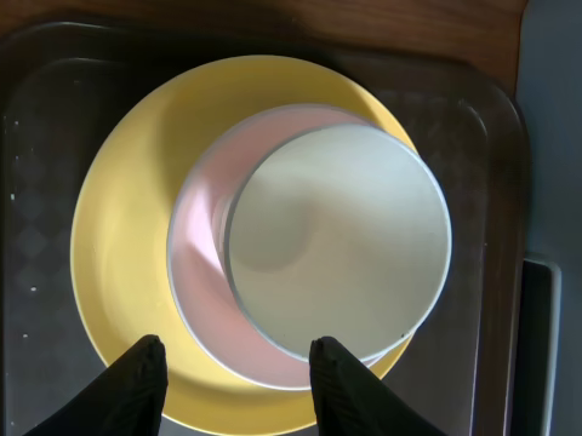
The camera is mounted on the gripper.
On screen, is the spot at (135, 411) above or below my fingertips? Below.
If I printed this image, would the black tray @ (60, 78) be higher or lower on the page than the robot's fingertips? Higher.
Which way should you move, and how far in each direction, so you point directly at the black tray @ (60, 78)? Left 8.2 centimeters / up 5.1 centimeters.
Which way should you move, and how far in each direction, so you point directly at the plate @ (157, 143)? Left 3.7 centimeters / up 2.3 centimeters.
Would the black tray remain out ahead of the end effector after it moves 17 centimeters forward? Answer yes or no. No.
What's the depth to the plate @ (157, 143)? Approximately 18.3 centimeters.
